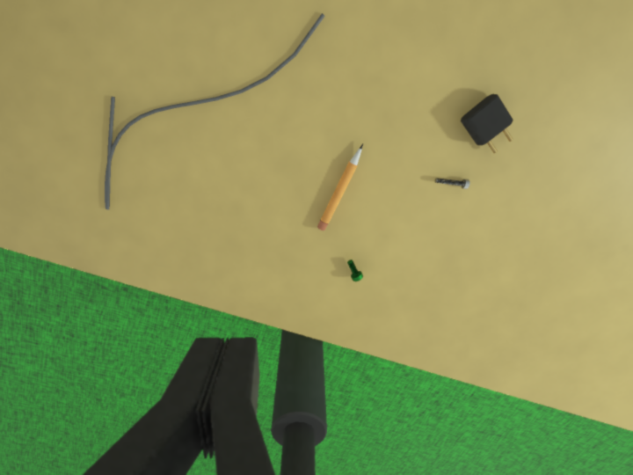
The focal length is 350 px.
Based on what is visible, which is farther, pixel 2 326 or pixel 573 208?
pixel 2 326

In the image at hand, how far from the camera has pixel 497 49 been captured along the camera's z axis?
0.352 meters

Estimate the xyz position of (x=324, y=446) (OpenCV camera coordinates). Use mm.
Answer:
(36, 910, 1537)

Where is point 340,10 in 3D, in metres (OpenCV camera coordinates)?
(0.023, -0.216, 0.335)

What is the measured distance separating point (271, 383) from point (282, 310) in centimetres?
101.4

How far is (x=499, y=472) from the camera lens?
163.8cm

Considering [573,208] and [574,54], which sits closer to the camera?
[574,54]

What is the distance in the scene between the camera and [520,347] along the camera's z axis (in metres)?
0.518

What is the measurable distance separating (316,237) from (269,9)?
24.3 centimetres

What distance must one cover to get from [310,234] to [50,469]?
6.361ft

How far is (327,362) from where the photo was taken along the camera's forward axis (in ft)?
4.367

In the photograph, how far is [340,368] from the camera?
1343mm

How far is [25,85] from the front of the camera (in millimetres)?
359

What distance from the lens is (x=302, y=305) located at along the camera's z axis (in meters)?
0.480

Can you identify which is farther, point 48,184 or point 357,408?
point 357,408

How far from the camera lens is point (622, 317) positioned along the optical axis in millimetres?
498

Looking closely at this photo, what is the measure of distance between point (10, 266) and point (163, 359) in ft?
1.888
